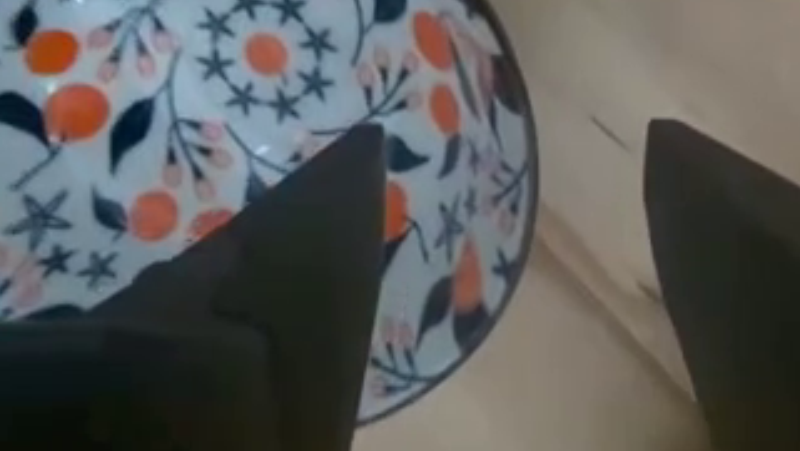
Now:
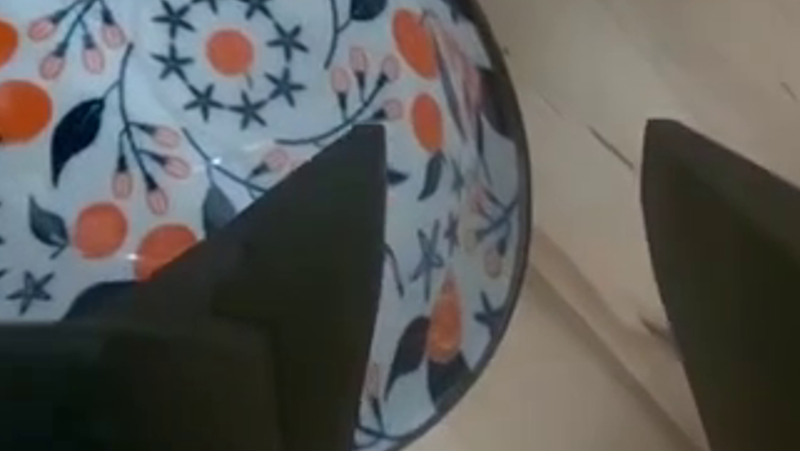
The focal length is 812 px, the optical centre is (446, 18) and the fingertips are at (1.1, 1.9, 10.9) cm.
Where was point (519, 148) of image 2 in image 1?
[526, 122]
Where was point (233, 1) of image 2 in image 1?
[268, 8]
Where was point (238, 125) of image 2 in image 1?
[274, 119]
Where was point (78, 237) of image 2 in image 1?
[136, 222]
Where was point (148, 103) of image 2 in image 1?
[194, 101]
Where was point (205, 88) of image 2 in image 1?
[244, 86]
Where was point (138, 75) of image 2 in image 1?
[185, 77]
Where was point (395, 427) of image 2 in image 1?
[425, 369]
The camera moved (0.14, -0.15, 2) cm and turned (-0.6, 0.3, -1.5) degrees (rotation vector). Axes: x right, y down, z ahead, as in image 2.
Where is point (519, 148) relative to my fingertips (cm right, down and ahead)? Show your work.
In image 1: (526, 122)
Lens distortion: small
Without the rotation = (526, 122) rotated by (0.6, -0.3, 1.5) degrees = (519, 115)
Shift in y = 115 − 148 = -33 px
Pixels from centre = 115 − 18 = 97 px
Depth = (focal length × move down − pixels from centre × move ahead) ÷ shift = (812 × (-0.15) − 97 × 2) ÷ (-33) = (-121.8 − 194) ÷ (-33) = -315.8 ÷ (-33) = 9.6 cm
Right of the camera = (x − centre x) × depth ÷ focal length = (519 − 446) × 9.6 ÷ 812 = 0.9 cm
Down from the camera = (y − centre y) × depth ÷ focal length = (148 − 18) × 9.6 ÷ 812 = 1.5 cm
From the fingertips = (right, down, depth) − fingertips = (0.9, 1.5, 9.6) − (1.1, 1.9, 10.9) = (-0.2, -0.4, -1.3) cm
Between the fingers? yes
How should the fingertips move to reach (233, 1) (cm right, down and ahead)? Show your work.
In image 1: (268, 8)
Lens distortion: small
Without the rotation = (268, 8) rotated by (0.6, -0.3, 1.5) degrees = (264, -5)
Shift in x = 264 − 233 = 31 px
Pixels from centre = 264 − 446 = -182 px
Depth = (focal length × move right − pixels from centre × move ahead) ÷ shift = (812 × 0.14 − (-182) × 2) ÷ 31 = (113.68 − (-364)) ÷ 31 = 477.68 ÷ 31 = 15.4 cm
Right of the camera = (x − centre x) × depth ÷ focal length = (233 − 446) × 15.4 ÷ 812 = -4.0 cm
Down from the camera = (y − centre y) × depth ÷ focal length = (1 − 18) × 15.4 ÷ 812 = -0.3 cm
From the fingertips = (right, down, depth) − fingertips = (-4.0, -0.3, 15.4) − (1.1, 1.9, 10.9) = (-5.1, -2.2, 4.5) cm
Between the fingers? no
